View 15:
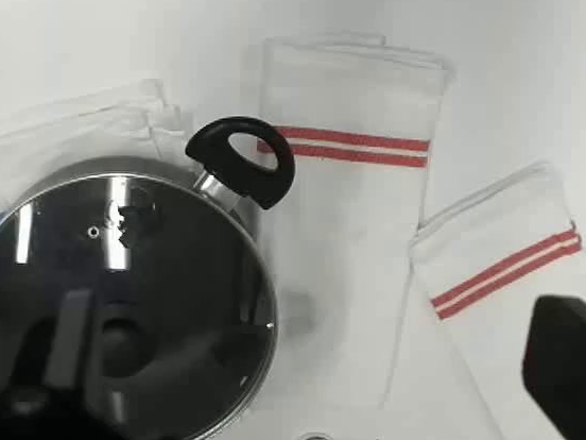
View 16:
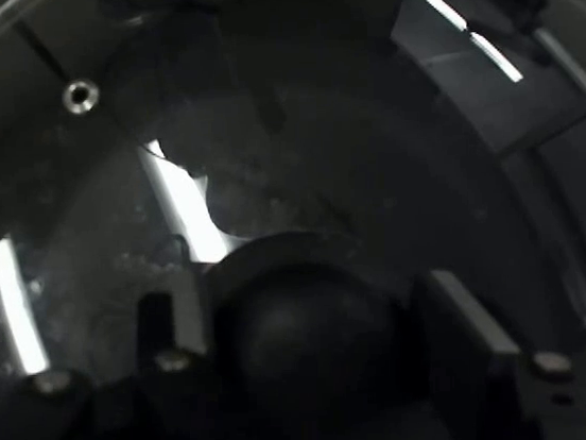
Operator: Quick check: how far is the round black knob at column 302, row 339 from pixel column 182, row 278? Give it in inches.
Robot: roughly 1.1 inches
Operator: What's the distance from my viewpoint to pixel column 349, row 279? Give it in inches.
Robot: roughly 6.5 inches
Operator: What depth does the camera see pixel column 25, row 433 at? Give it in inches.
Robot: roughly 4.0 inches
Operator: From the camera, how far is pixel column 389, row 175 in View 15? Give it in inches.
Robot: roughly 28.2 inches
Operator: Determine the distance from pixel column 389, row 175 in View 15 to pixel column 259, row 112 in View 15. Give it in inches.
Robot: roughly 5.1 inches
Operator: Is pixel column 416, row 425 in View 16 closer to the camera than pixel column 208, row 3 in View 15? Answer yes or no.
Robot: yes
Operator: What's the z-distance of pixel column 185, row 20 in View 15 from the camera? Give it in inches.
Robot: roughly 25.8 inches
